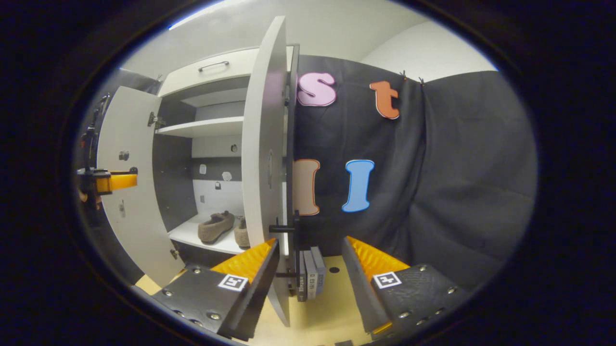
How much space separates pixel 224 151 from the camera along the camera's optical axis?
0.626m

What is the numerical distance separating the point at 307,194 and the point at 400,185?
0.469 meters

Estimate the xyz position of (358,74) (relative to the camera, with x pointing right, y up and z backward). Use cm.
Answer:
(27.2, 62.7, -64.1)

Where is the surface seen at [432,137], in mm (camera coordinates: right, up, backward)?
(651, 231, -599)

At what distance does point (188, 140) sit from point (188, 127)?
30.6cm

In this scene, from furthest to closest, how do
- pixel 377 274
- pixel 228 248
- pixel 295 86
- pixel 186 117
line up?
pixel 186 117 → pixel 228 248 → pixel 295 86 → pixel 377 274

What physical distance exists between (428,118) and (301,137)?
0.723 metres

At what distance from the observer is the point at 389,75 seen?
2.145 feet

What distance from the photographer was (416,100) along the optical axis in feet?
2.087

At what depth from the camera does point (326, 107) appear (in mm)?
642

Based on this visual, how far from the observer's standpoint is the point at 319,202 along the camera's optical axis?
2.397ft

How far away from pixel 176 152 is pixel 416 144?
1139mm

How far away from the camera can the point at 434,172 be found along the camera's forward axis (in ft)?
1.921

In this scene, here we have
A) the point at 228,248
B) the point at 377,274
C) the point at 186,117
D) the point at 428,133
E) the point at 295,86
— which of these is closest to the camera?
the point at 377,274

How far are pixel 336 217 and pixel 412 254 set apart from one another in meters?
0.568

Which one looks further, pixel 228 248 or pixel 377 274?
pixel 228 248

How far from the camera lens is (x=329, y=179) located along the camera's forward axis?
705mm

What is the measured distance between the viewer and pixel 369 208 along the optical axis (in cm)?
74.5

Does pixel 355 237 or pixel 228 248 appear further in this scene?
pixel 355 237

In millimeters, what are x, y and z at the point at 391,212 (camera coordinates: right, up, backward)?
(439, -219, -726)

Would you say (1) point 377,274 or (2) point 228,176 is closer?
(1) point 377,274

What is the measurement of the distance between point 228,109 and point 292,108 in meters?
0.453

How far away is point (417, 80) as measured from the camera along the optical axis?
0.678 meters
